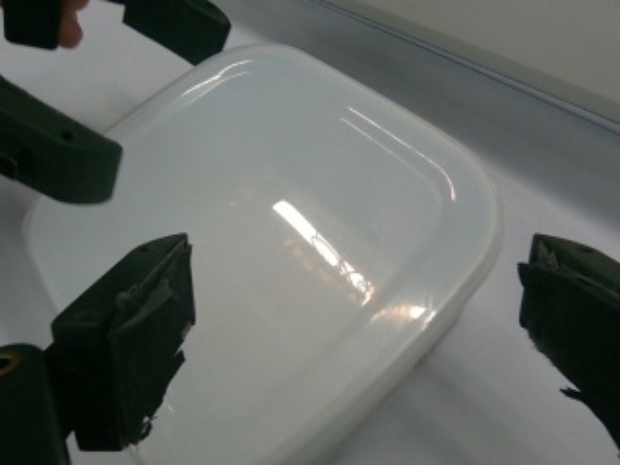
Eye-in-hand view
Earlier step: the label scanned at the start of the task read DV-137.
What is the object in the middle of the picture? It is a whitish plastic container with rounded corners.
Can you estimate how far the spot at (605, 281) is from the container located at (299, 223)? Between the container located at (299, 223) and the spot at (605, 281), the distance is 13.3 centimetres.
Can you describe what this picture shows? A shiny, whitish plastic container sits on a pale surface, with dark, worn gripper fingers around it and a bit of a person's finger at the top left.
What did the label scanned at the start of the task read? DV-137
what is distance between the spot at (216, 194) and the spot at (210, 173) Measured point to point, the spot at (216, 194) and the spot at (210, 173) are 1.4 centimetres apart.
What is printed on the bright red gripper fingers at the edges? The gripper fingers aren't red; they are dark, nearly black, and no print can be seen on them.
